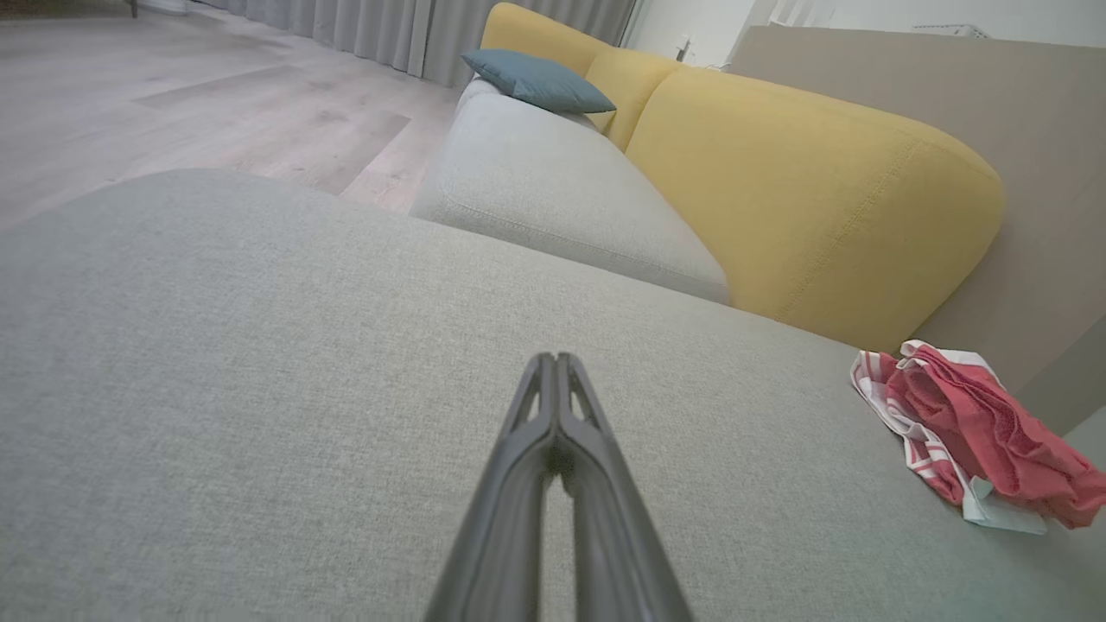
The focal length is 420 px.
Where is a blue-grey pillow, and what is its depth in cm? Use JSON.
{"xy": [536, 79], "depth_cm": 156.6}
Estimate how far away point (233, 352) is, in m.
0.22
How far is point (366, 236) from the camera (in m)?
0.37
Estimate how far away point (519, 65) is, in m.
1.62
